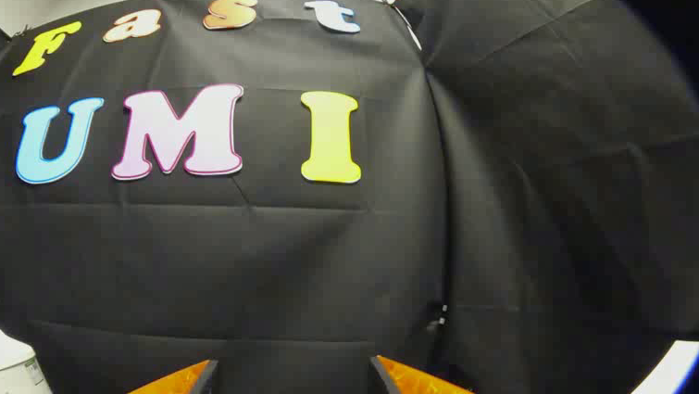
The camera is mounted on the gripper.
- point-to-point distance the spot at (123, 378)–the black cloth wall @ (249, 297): 17 inches.
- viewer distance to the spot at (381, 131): 38 inches.
